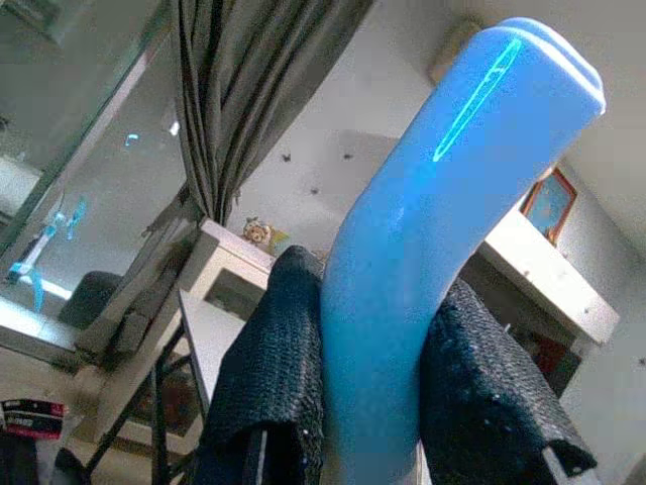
Quick one: depth of the blue handle at 419,243? Estimated at 6.6 cm.
Can you tell how far the point at 458,327 is from the camera? I'd say 6.5 cm.
The point at 564,119 — depth? It's roughly 6.6 cm from the lens.
How far is the point at 458,327 located from the blue handle at 419,243? Approximately 1.5 cm.
How far does the point at 407,156 sit from the point at 319,346? ~3.5 cm
Report the depth value at the point at 550,135. 6.7 cm or so.
How far off is the point at 319,346 from whoever took this picture? That's 6.7 cm.
is the camera less than 10 cm away from the point at 454,298
Write 1 for yes and 0 for no. 1
